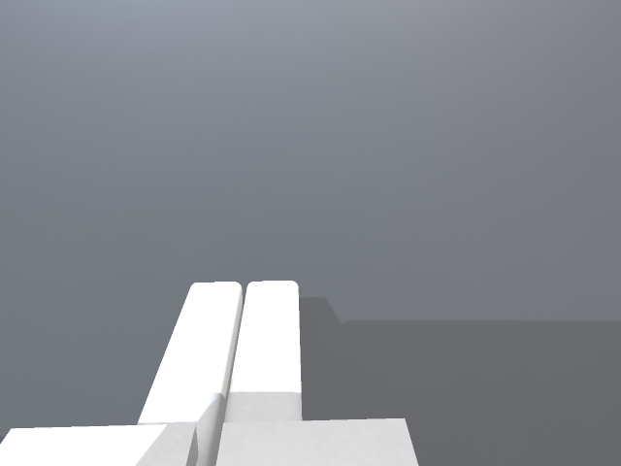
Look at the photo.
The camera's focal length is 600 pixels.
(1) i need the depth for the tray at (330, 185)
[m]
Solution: 0.127 m
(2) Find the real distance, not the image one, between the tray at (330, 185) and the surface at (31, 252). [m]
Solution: 0.065 m
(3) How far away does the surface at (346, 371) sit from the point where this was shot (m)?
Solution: 0.137 m
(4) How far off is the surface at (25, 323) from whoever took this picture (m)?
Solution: 0.132 m
